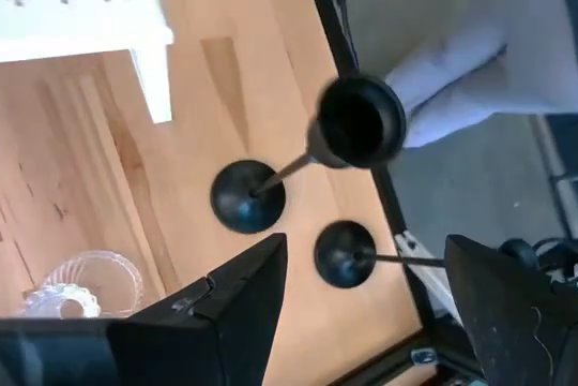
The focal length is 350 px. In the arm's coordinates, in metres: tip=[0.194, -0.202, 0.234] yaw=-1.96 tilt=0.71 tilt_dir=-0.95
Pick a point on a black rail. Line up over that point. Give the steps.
Black rail: at (389, 202)
Where the gripper would land: (242, 271)
Offset right in the picture ~ 0.156 m
Offset up in the picture ~ 0.078 m
Picture right, in the arm's axes = (cos(yaw), sin(yaw)) = (cos(-1.96), sin(-1.96)) = (-0.379, -0.925)
Picture up, in the arm's axes = (-sin(yaw), cos(yaw)) = (0.925, -0.379)
Move = offset right * picture right + offset up * picture up = 0.156 * (-0.379, -0.925) + 0.078 * (0.925, -0.379) = (0.013, -0.174) m
Goal = tip + move = (0.194, -0.202) + (0.013, -0.174) = (0.207, -0.376) m
Length of the move = sqrt(0.013**2 + (-0.174)**2) = 0.174 m
Lined up before moving (within 0.02 m)? 0.174 >= 0.02, so no
